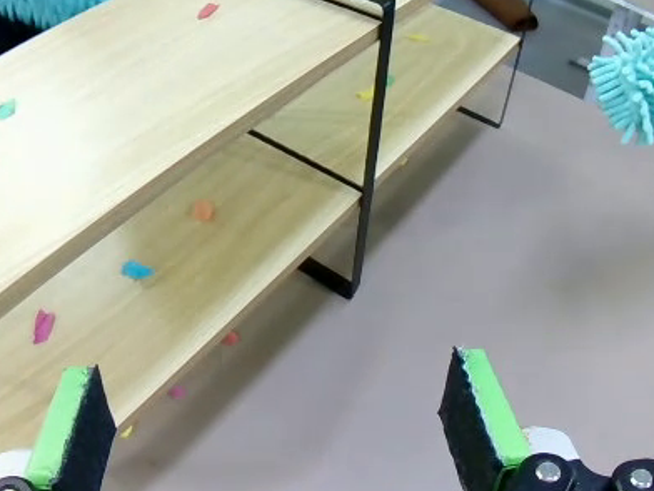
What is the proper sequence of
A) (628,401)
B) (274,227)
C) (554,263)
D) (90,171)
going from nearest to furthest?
(90,171) → (274,227) → (628,401) → (554,263)

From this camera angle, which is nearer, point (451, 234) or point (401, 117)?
point (401, 117)

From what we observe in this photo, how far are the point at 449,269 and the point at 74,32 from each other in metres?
0.50

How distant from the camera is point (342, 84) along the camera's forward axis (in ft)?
2.26

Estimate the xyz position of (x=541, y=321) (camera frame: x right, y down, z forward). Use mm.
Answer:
(251, 89, 676)

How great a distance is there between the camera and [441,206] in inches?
31.00

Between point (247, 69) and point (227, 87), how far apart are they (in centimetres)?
2.4

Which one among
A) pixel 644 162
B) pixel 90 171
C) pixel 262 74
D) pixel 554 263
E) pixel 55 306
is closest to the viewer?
pixel 90 171

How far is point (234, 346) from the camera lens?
2.080 feet

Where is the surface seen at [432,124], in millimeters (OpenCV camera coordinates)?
(117, -131, 648)

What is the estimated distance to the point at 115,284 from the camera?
1.572 ft

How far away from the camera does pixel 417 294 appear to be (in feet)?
2.27

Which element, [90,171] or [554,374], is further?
[554,374]

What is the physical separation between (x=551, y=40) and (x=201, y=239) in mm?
2745

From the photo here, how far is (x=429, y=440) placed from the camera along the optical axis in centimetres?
57.6

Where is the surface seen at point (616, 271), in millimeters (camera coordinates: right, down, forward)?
(378, 36, 730)

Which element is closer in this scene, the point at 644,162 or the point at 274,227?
the point at 274,227

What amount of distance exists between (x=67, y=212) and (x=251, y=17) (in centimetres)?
21.3

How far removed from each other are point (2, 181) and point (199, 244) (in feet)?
0.75

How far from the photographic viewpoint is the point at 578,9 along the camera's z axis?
304.1 centimetres

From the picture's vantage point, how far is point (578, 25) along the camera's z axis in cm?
290.3

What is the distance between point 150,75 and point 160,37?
0.163ft

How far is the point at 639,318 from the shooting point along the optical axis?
0.68 m
